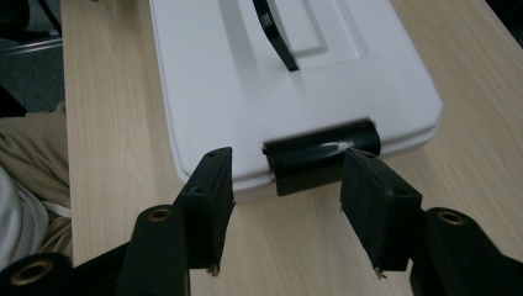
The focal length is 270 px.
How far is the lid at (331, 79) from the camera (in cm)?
18.2
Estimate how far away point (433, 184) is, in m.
0.301
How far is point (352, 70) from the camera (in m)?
0.180
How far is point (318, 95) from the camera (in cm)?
17.3
